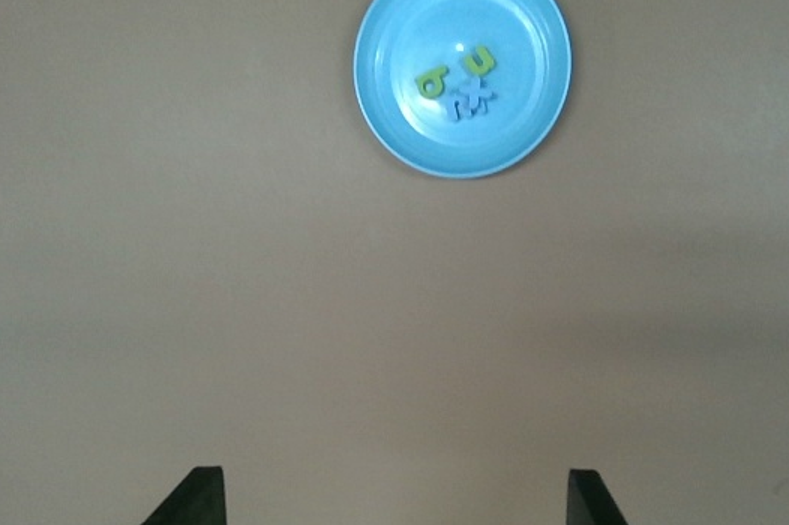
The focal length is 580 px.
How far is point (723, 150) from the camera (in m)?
0.55
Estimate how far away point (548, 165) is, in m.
0.56
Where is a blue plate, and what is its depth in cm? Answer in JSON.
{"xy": [462, 50], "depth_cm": 54.4}
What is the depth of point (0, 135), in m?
0.60
